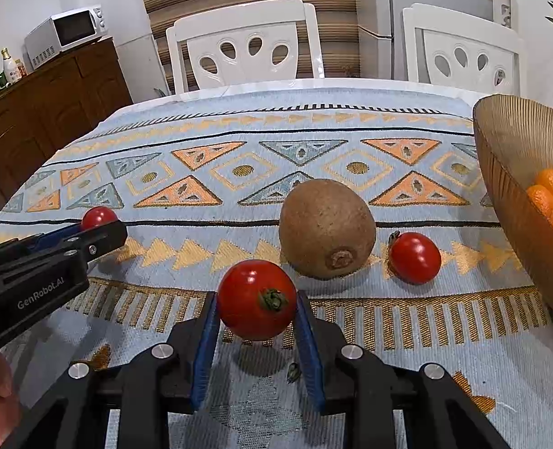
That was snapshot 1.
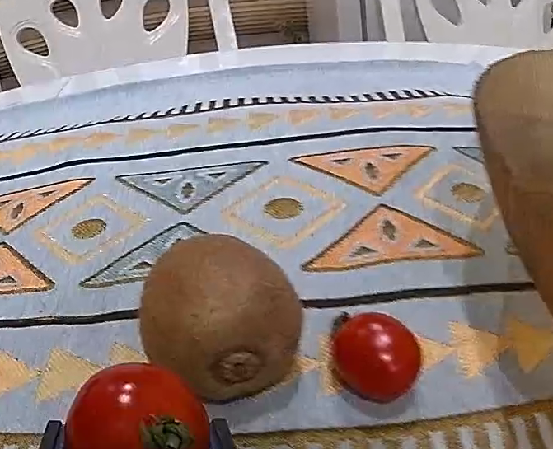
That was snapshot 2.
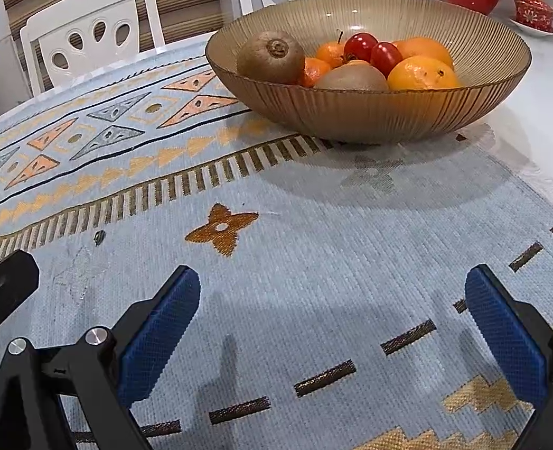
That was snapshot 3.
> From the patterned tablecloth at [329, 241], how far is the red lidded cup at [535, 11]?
66.1cm.
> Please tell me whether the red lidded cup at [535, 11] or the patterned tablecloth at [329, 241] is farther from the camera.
The red lidded cup.
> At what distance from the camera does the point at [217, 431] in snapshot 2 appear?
10.6cm.
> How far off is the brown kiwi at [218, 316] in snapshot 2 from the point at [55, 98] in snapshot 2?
39.9cm.
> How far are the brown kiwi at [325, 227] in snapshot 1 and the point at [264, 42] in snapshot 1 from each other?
61.3cm.
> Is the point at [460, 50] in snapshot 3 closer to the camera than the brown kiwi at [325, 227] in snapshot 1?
Nope.
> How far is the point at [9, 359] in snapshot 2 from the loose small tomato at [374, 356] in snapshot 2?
14.5cm.
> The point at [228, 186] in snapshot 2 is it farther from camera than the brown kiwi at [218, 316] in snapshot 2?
Yep.
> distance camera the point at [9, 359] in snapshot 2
18.4cm.
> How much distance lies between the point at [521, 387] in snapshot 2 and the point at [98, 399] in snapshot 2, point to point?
15.1cm.
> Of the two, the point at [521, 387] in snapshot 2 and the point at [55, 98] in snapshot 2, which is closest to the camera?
The point at [521, 387] in snapshot 2.
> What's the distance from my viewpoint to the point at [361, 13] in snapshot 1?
103.5cm.
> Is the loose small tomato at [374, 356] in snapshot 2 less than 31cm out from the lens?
Yep.
